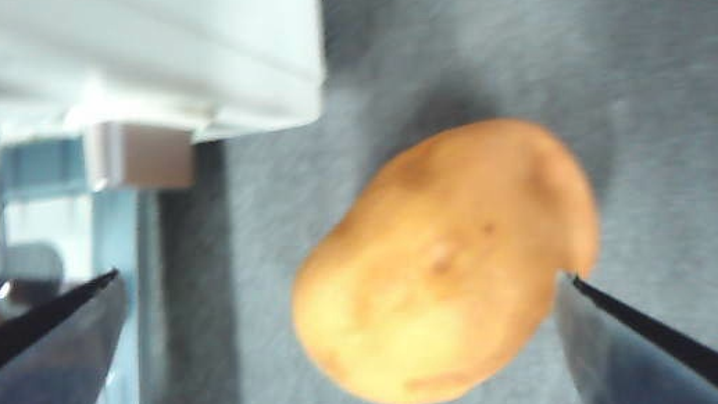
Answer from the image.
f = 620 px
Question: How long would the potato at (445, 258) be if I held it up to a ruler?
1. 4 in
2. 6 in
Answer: 1. 4 in

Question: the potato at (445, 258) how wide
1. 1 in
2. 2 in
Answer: 2. 2 in

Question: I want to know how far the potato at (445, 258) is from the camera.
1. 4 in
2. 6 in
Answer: 2. 6 in

